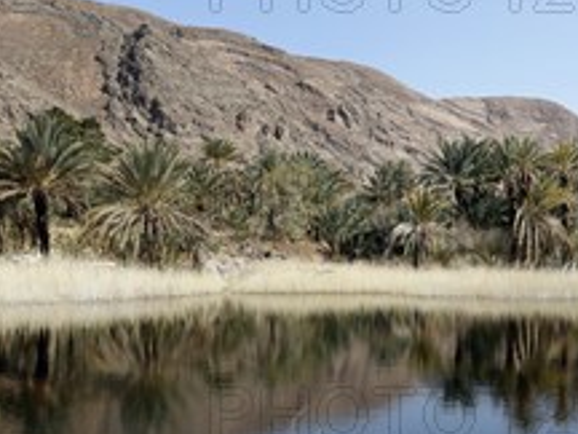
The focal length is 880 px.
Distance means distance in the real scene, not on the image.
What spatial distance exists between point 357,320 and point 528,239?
15.0m

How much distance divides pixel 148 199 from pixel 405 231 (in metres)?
12.7

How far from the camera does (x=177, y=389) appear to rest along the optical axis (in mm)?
14870

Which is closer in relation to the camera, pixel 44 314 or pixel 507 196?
pixel 44 314

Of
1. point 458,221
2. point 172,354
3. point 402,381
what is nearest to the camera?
point 402,381

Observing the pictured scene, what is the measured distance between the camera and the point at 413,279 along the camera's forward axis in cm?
3516

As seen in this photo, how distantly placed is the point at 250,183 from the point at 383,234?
12.3 m

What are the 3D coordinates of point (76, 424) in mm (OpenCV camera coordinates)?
(-2743, 2778, 12331)

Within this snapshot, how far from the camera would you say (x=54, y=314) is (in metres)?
26.6

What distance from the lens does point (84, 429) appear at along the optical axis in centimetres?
1205

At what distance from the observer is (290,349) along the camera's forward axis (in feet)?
65.6

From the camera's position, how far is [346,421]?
12.5 m

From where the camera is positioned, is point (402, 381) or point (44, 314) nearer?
point (402, 381)

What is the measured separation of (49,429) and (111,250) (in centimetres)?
2934

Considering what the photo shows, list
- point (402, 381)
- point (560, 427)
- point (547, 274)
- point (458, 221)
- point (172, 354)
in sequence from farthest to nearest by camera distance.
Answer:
point (458, 221) → point (547, 274) → point (172, 354) → point (402, 381) → point (560, 427)

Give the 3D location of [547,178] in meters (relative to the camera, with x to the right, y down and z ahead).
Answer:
(11.67, -1.80, 38.72)

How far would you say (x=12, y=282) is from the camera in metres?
28.8

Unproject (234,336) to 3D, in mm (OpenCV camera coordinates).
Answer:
(-1270, 2955, 22185)

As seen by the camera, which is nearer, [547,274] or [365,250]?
[547,274]

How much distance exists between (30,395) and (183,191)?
91.7ft

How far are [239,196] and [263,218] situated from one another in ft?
10.2

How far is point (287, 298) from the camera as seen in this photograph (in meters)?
34.5

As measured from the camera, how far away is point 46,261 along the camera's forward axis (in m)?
31.8
